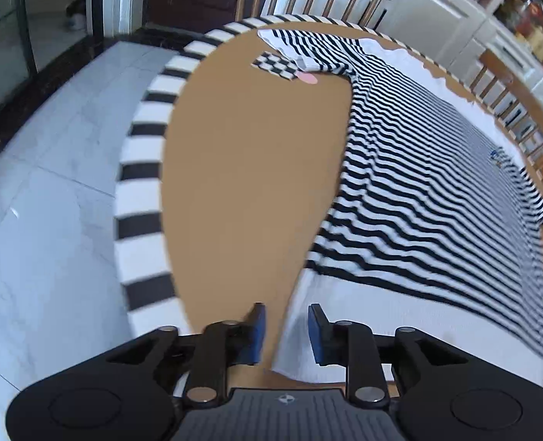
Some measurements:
What distance separates the table located at [238, 189] from the camera?
8.4 in
how far past the point at [182, 148] is the point at [109, 54], depth-wise
44.5 in
The sweater located at [430, 212]: how much farther than the point at [204, 385]?
7.7 in
the depth at the point at [144, 49]?
56.4 in
Length of the straight line joining the point at [409, 177] and the table located at [238, 189]?
7.0 in
Would the point at [179, 241] be more than 5 in from the camera in this shot?
Yes
What is the depth value of the point at [108, 41]?
54.7 in
Report the point-to-point distance between the point at [108, 41] and the sweater located at [430, 212].
79.6 in
